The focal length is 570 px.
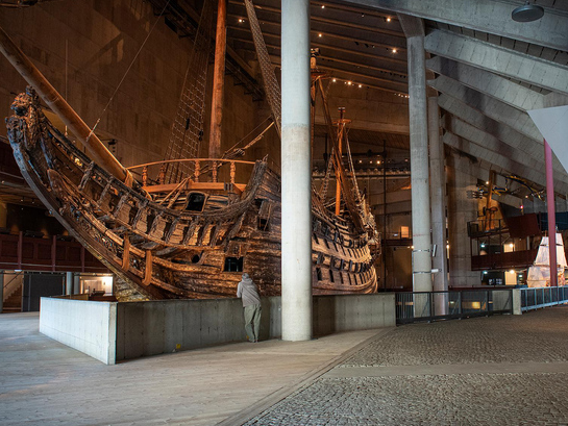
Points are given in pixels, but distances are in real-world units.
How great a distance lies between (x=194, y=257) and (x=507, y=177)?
36818 millimetres

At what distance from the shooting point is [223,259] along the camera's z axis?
14530mm

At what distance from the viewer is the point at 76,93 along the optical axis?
2330cm

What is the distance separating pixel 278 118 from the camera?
16.1 meters

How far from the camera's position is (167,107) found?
101 ft

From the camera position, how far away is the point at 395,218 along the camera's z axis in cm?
5040

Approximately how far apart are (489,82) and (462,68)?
1.94 meters

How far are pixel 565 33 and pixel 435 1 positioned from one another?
433cm

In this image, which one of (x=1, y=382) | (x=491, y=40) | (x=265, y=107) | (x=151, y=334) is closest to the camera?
(x=1, y=382)

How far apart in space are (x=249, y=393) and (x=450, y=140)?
37.4 m

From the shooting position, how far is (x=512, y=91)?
75.7 ft

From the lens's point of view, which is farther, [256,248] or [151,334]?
[256,248]

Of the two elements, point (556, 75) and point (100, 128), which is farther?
point (100, 128)

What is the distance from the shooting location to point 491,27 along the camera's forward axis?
17.3 meters

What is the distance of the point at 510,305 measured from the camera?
18.4m

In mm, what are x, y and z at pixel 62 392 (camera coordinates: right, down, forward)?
(-2273, 1837, 5944)

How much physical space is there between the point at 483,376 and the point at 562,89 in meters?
16.2

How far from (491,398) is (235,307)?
5.89 m

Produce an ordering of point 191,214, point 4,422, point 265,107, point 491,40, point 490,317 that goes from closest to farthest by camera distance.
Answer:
point 4,422 → point 191,214 → point 490,317 → point 491,40 → point 265,107

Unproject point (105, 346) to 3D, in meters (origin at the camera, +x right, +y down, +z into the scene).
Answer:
(-2.45, 1.84, 7.96)

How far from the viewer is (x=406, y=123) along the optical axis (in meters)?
40.0

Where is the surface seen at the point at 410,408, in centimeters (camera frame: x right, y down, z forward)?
(109, 170, 492)
